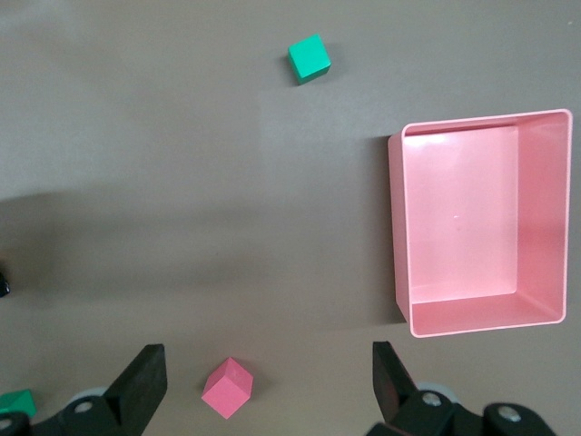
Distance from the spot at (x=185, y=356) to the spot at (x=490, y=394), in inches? 23.0 inches
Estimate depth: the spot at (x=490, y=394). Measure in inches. 26.3 inches
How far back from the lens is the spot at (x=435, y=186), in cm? 60.0 centimeters
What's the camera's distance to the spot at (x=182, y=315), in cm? 63.1 centimeters
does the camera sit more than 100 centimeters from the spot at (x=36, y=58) no
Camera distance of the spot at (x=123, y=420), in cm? 11.3 centimeters
